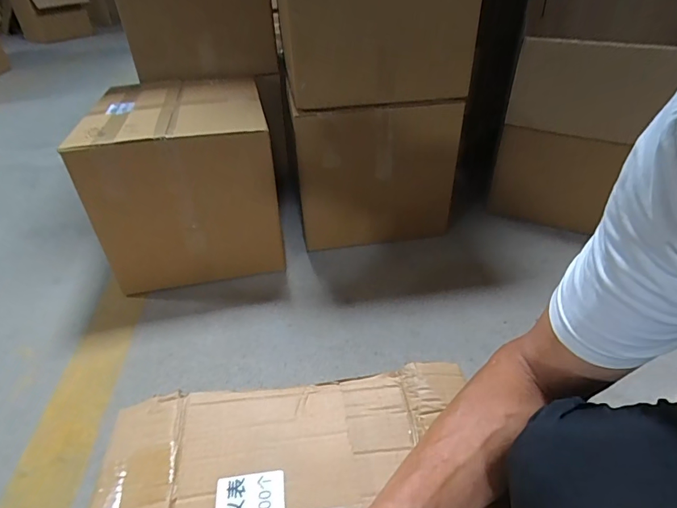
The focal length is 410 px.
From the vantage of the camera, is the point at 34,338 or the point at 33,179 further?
the point at 33,179

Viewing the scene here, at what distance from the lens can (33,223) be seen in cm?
135.1

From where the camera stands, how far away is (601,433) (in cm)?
25.8

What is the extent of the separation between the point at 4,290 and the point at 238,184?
28.90 inches

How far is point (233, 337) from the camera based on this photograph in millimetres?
944

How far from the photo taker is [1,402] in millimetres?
823

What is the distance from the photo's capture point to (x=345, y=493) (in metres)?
0.373

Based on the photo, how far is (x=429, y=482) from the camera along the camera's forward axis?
323 mm

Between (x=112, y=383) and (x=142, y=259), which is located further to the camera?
(x=142, y=259)

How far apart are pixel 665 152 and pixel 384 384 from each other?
0.338 m

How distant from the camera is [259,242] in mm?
1073

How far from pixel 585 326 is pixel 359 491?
0.798 feet

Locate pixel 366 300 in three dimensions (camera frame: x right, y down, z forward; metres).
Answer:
(0.068, 0.114, 1.014)

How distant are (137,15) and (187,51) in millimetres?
164

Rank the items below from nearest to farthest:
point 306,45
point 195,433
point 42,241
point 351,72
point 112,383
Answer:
1. point 195,433
2. point 112,383
3. point 306,45
4. point 351,72
5. point 42,241

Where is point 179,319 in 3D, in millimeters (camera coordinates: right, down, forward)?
(-385, 158, 997)

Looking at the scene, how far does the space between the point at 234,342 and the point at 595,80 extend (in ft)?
3.987

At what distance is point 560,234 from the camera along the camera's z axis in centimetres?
121.5

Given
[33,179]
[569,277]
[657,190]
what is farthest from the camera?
[33,179]

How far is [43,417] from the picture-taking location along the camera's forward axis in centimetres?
77.0

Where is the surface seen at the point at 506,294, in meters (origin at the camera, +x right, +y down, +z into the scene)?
(0.417, 0.099, 1.019)

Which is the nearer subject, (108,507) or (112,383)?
(108,507)

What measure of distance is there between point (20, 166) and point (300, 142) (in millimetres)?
1539
